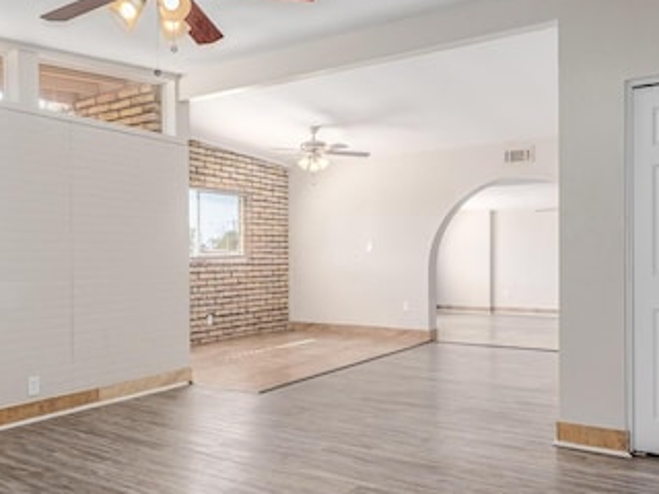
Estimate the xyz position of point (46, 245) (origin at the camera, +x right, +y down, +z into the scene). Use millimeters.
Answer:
(-2127, -5, 4562)

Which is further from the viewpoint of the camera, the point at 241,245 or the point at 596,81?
the point at 241,245

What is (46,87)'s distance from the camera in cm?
500

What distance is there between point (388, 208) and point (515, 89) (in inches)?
126

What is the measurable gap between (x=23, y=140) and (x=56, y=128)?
30 cm

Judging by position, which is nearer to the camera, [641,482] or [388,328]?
[641,482]

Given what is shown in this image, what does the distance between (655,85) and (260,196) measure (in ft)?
21.3

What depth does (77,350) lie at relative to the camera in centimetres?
479

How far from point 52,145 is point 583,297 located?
3.84 meters

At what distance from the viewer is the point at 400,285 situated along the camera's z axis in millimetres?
9197

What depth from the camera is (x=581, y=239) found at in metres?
3.88

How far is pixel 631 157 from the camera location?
3.80 metres

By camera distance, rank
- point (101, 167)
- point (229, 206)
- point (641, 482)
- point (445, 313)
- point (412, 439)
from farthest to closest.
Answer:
1. point (445, 313)
2. point (229, 206)
3. point (101, 167)
4. point (412, 439)
5. point (641, 482)

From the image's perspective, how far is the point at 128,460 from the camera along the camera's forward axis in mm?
3620

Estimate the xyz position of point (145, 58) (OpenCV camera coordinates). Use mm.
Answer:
(-1522, -1540, 5084)

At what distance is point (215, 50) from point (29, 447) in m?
3.23

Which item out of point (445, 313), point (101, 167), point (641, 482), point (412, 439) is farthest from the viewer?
point (445, 313)

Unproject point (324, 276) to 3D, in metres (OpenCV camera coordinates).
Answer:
(-0.11, 0.48, 9.82)

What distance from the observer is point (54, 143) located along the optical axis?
463 centimetres

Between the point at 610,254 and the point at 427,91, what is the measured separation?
3280 millimetres

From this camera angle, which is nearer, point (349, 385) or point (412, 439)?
point (412, 439)

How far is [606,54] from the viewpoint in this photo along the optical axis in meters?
3.81

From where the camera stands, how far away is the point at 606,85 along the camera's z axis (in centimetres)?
381
